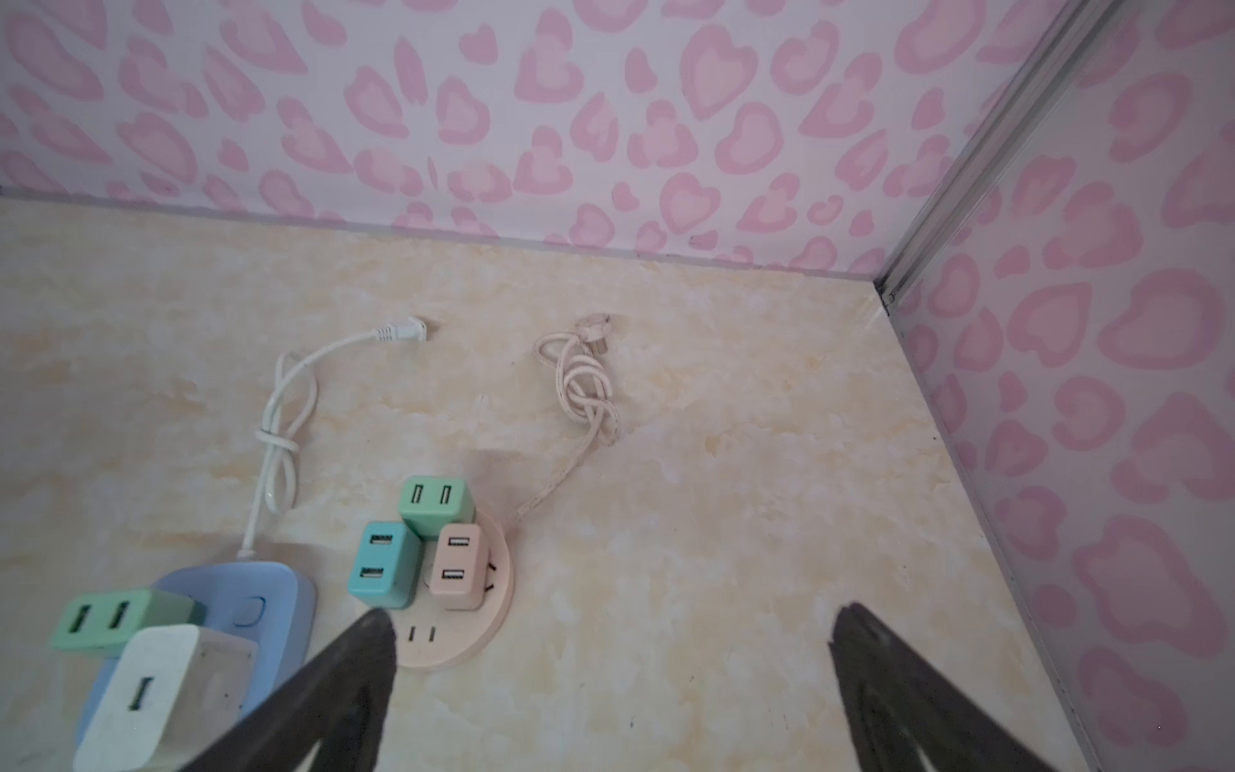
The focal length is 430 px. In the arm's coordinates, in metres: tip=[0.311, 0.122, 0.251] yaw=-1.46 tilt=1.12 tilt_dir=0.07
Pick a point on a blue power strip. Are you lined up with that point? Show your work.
Blue power strip: pixel (259, 599)
Spot straight below the gripper: (581, 708)
Gap right in the picture ≈ -0.210 m
Gap up in the picture ≈ 0.054 m
Picture right, in the arm's axes = (cos(yaw), sin(yaw)) = (cos(-1.46), sin(-1.46)) = (0.111, -0.994)
Picture up, in the arm's axes = (-sin(yaw), cos(yaw)) = (0.994, 0.111)
Move = gap right × picture right + gap up × picture up = -0.210 × (0.111, -0.994) + 0.054 × (0.994, 0.111) = (0.030, 0.215) m
Target = tip + move = (0.311, 0.122) + (0.030, 0.215) = (0.341, 0.337) m
Length of the move = √(0.030² + 0.215²) = 0.217 m
Lined up (within 0.02 m)? 0.217 ≥ 0.02, so no
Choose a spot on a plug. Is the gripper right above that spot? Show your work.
Plug: pixel (460, 561)
Spot straight below the gripper: (581, 708)
Gap right in the picture ≈ -0.076 m
Gap up in the picture ≈ 0.065 m
Picture right, in the arm's axes = (cos(yaw), sin(yaw)) = (cos(-1.46), sin(-1.46)) = (0.111, -0.994)
Picture up, in the arm's axes = (-sin(yaw), cos(yaw)) = (0.994, 0.111)
Move = gap right × picture right + gap up × picture up = -0.076 × (0.111, -0.994) + 0.065 × (0.994, 0.111) = (0.056, 0.083) m
Target = tip + move = (0.311, 0.122) + (0.056, 0.083) = (0.367, 0.205) m
Length of the move = √(0.056² + 0.083²) = 0.100 m
Lined up (within 0.02 m)? 0.100 ≥ 0.02, so no
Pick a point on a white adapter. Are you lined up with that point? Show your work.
White adapter: pixel (169, 706)
Spot straight below the gripper: (581, 708)
Gap right in the picture ≈ -0.198 m
Gap up in the picture ≈ -0.002 m
Picture right, in the arm's axes = (cos(yaw), sin(yaw)) = (cos(-1.46), sin(-1.46)) = (0.111, -0.994)
Picture up, in the arm's axes = (-sin(yaw), cos(yaw)) = (0.994, 0.111)
Move = gap right × picture right + gap up × picture up = -0.198 × (0.111, -0.994) + (-0.002) × (0.994, 0.111) = (-0.024, 0.197) m
Target = tip + move = (0.311, 0.122) + (-0.024, 0.197) = (0.287, 0.319) m
Length of the move = √((-0.024)² + 0.197²) = 0.198 m
Lined up (within 0.02 m)? 0.198 ≥ 0.02, so no
